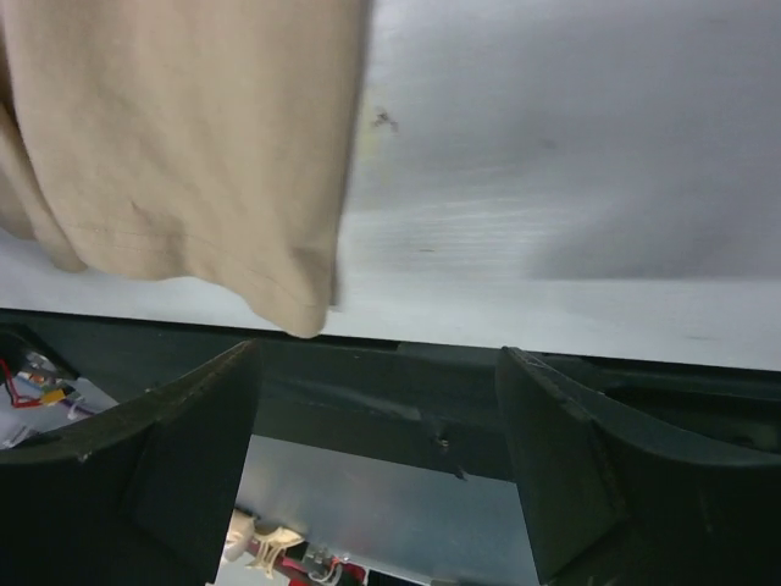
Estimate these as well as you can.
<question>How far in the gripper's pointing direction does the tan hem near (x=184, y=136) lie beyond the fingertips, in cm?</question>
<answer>Around 6.6 centimeters.</answer>
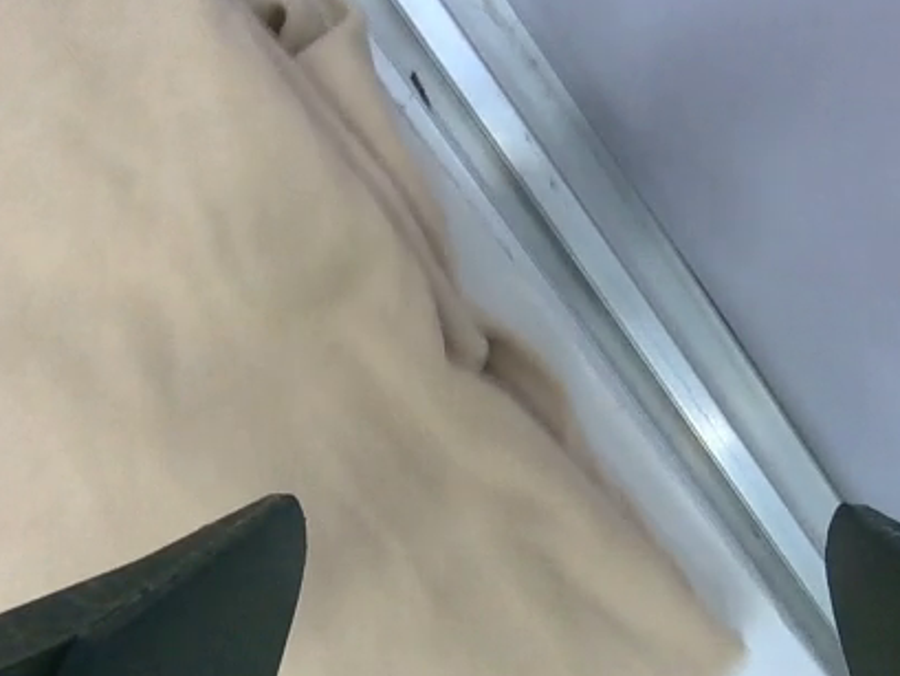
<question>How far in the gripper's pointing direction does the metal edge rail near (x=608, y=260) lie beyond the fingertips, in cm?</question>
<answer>Around 9.3 centimeters.</answer>
